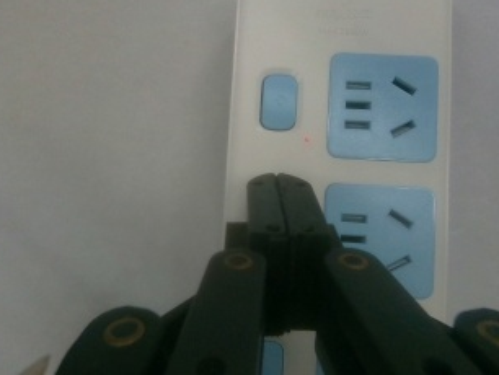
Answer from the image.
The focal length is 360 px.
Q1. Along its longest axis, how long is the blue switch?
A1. 2 cm.

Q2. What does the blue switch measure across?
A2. 1 cm.

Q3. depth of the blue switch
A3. 11 cm.

